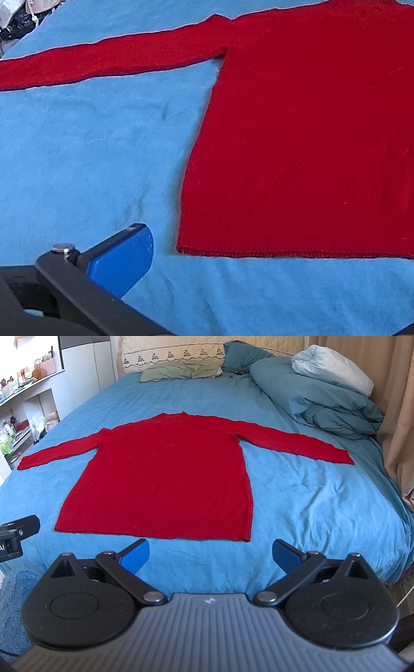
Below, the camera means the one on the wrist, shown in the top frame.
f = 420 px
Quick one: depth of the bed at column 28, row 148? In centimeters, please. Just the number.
41.0
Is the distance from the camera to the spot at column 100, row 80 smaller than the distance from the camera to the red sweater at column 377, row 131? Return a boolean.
False
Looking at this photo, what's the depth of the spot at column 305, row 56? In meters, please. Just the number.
0.487
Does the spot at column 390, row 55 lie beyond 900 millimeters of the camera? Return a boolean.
False
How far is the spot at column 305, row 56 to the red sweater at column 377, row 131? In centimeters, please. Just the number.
16.1
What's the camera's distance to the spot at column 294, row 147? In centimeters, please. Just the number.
36.6
